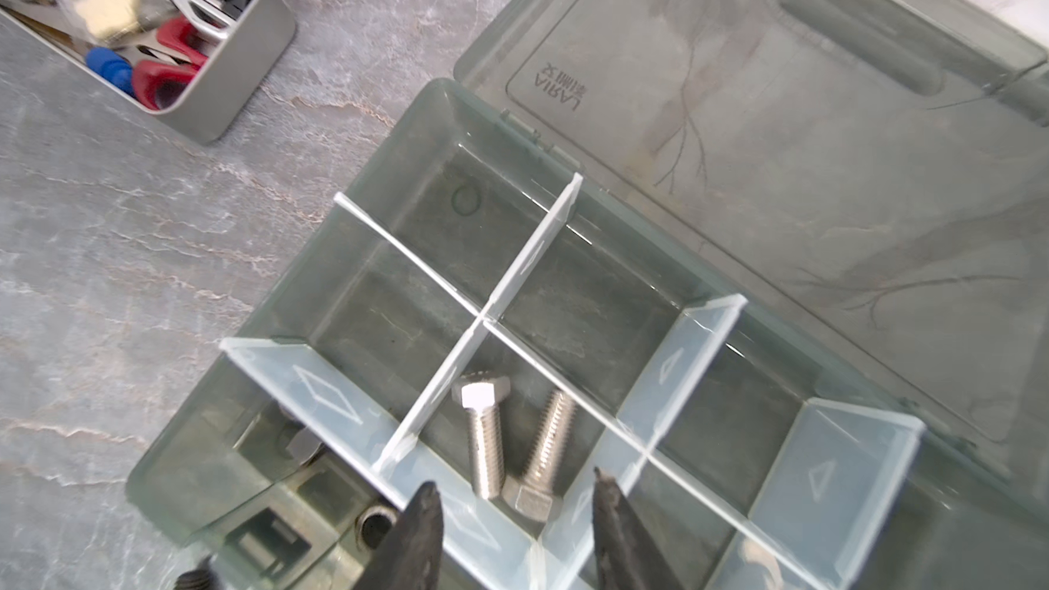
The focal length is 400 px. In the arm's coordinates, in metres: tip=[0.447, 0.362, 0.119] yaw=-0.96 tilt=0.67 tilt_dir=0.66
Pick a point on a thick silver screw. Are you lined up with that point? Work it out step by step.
Thick silver screw: pixel (529, 491)
Going straight down, the gripper lands at: (518, 440)
Offset right in the image ≈ 0.005 m
Offset up in the image ≈ -0.016 m
Image right, in the arm's axes = (cos(yaw), sin(yaw)) = (cos(-0.96), sin(-0.96)) = (0.574, -0.819)
Image up, in the arm's axes = (-sin(yaw), cos(yaw)) = (0.819, 0.574)
Move = offset right · image right + offset up · image up = 0.005 · (0.574, -0.819) + (-0.016) · (0.819, 0.574) = (-0.010, -0.013) m
Goal = tip + move = (0.447, 0.362) + (-0.010, -0.013) = (0.437, 0.349) m
Length of the move = √((-0.010)² + (-0.013)²) = 0.016 m
Lined up (within 0.02 m)? 0.016 < 0.02, so yes
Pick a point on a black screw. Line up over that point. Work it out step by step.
Black screw: pixel (192, 584)
Going straight down, the gripper lands at: (518, 440)
Offset right in the image ≈ -0.146 m
Offset up in the image ≈ -0.059 m
Image right, in the arm's axes = (cos(yaw), sin(yaw)) = (cos(-0.96), sin(-0.96)) = (0.574, -0.819)
Image up, in the arm's axes = (-sin(yaw), cos(yaw)) = (0.819, 0.574)
Move = offset right · image right + offset up · image up = -0.146 · (0.574, -0.819) + (-0.059) · (0.819, 0.574) = (-0.132, 0.086) m
Goal = tip + move = (0.447, 0.362) + (-0.132, 0.086) = (0.315, 0.448) m
Length of the move = √((-0.132)² + 0.086²) = 0.158 m
Lined up before moving (within 0.02 m)? 0.158 ≥ 0.02, so no
